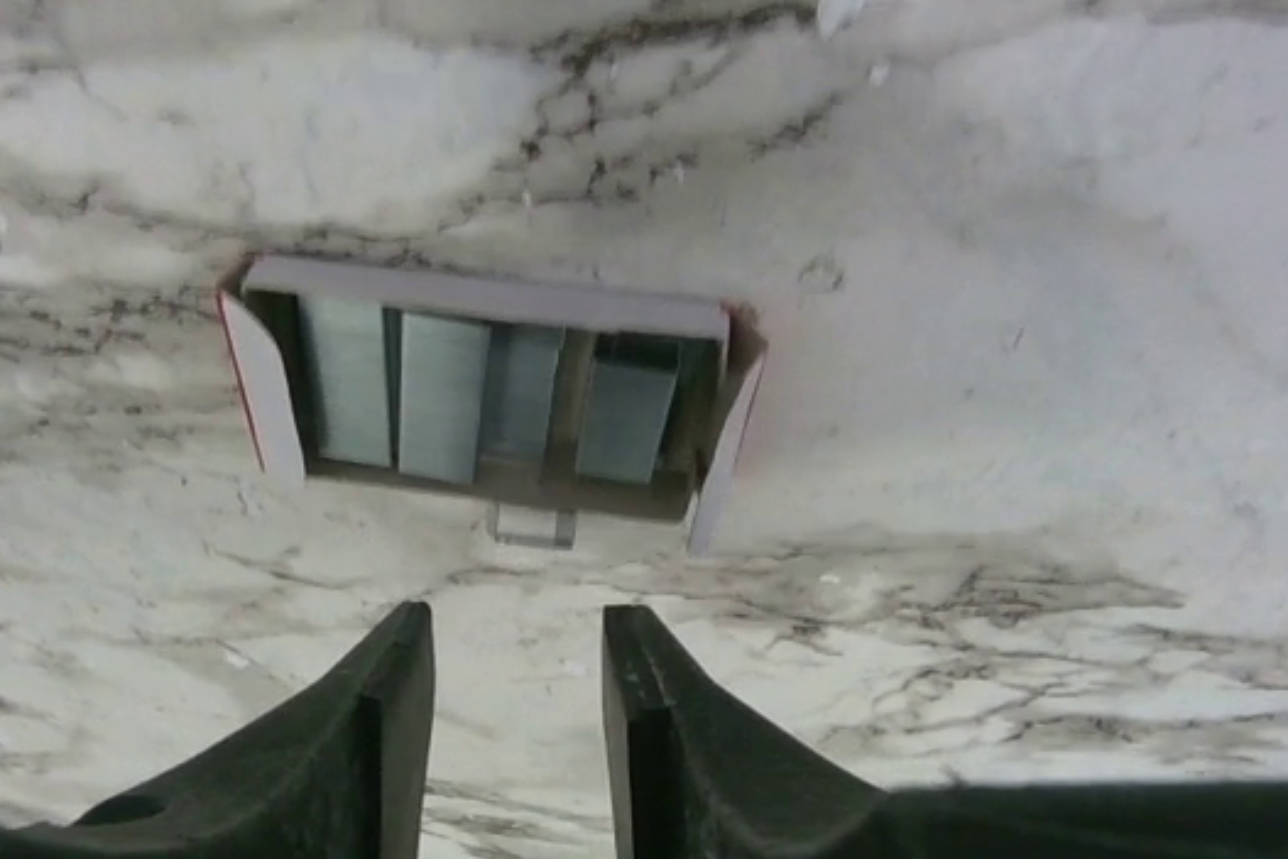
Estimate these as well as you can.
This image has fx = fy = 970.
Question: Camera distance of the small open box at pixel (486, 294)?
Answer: 13.2cm

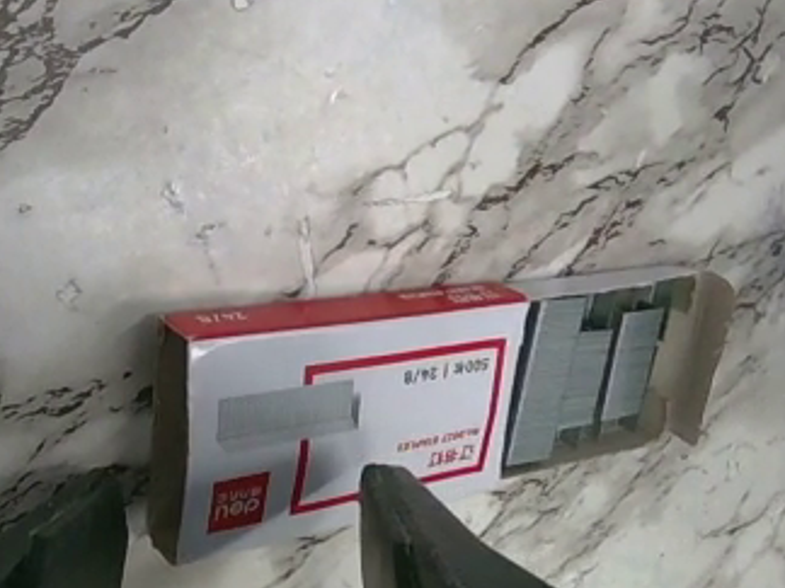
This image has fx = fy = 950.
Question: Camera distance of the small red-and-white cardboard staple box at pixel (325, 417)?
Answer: 15.2cm

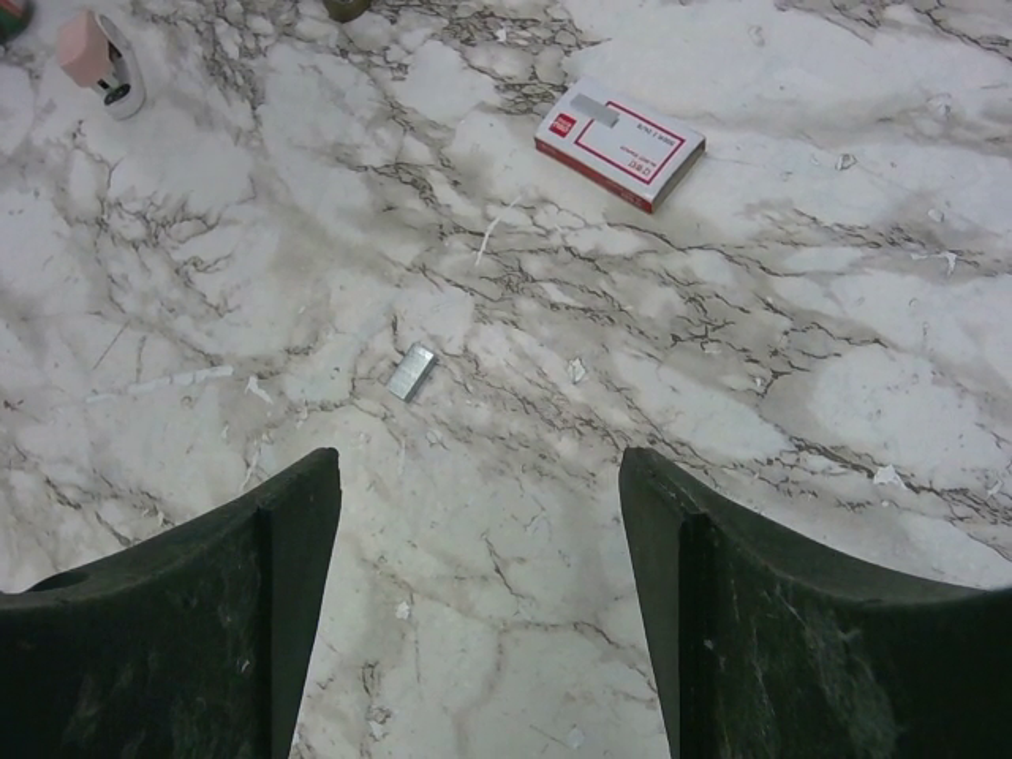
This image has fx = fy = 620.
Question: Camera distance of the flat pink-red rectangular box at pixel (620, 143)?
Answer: 27.7cm

